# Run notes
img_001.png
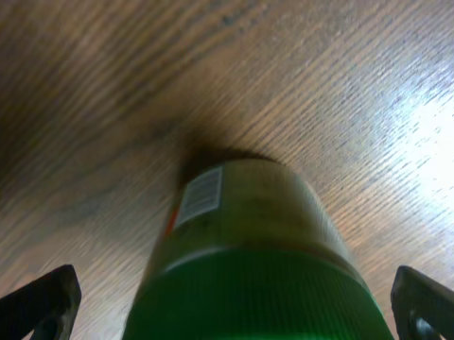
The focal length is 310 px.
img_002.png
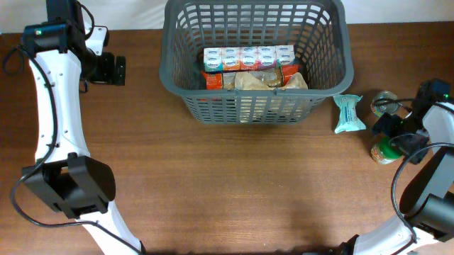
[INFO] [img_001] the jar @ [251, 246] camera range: 2.6 in
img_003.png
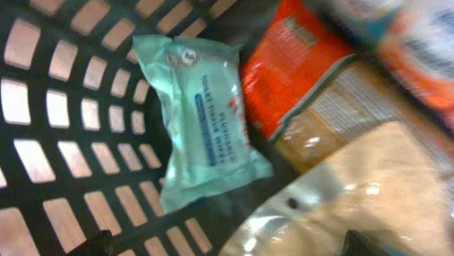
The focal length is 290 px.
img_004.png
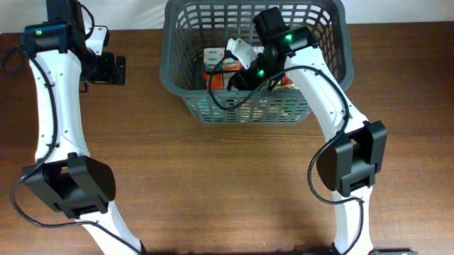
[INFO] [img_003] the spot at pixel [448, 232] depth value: 5.5 in
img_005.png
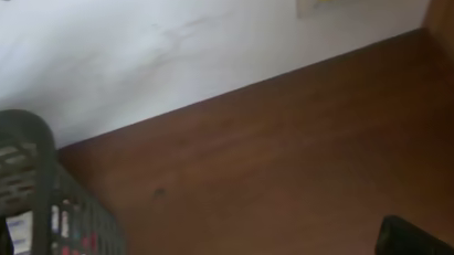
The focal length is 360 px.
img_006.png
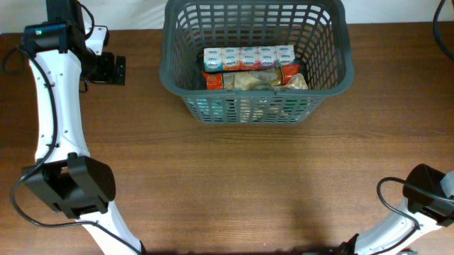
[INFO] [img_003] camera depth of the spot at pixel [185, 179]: 8.1 in
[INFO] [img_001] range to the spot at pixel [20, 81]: 4.6 in
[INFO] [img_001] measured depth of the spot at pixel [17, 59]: 4.4 in
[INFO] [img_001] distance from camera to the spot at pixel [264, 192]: 3.6 in
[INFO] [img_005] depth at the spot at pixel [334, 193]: 21.5 in
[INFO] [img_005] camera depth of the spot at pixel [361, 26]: 23.3 in
